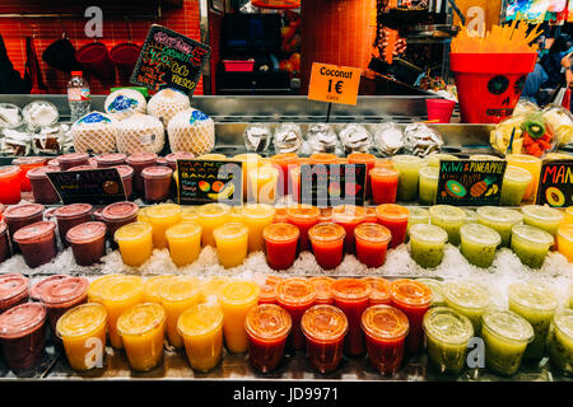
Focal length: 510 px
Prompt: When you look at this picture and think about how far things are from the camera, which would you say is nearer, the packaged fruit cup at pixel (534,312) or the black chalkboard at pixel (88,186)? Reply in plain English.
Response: Looking at the packaged fruit cup at pixel (534,312) and the black chalkboard at pixel (88,186), what sits nearer the lens is the packaged fruit cup.

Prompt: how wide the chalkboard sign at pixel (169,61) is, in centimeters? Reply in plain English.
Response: The real-world width of the chalkboard sign at pixel (169,61) is close to 19.3 centimeters.

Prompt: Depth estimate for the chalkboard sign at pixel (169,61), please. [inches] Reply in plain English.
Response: The chalkboard sign at pixel (169,61) has a depth from the camera of 52.7 inches.

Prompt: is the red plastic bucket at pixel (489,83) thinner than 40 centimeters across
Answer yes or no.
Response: yes

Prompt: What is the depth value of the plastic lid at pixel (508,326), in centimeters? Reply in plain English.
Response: In camera coordinates, the plastic lid at pixel (508,326) has a depth of 83.0 centimeters.

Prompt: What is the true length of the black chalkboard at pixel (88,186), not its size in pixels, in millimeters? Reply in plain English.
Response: The object referred to as the black chalkboard at pixel (88,186) is roughly 155 millimeters long.

